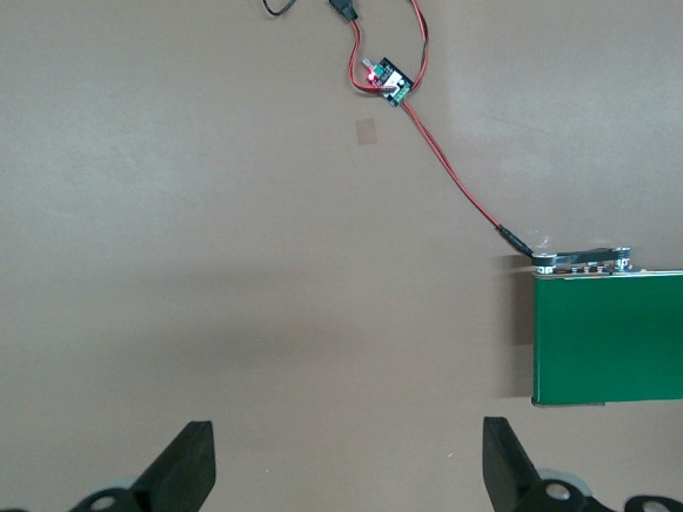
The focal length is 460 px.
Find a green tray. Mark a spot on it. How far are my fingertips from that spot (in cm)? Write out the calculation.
Where the fingertips would meet: at (351, 429), depth: about 16.4 cm
Green tray: at (636, 335), depth: about 51.1 cm
Ahead = object depth - fingertip depth = 51.1 - 16.4 = 34.7 cm
Right of the fingertips: about 30.0 cm
Down from the fingertips: about 2.6 cm
Total distance = sqrt(ahead^2 + right^2 + down^2) = sqrt(34.7^2 + 30.0^2 + 2.6^2) = 45.9 cm
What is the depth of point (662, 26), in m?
0.532
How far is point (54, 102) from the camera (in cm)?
55.5
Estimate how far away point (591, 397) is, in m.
0.521
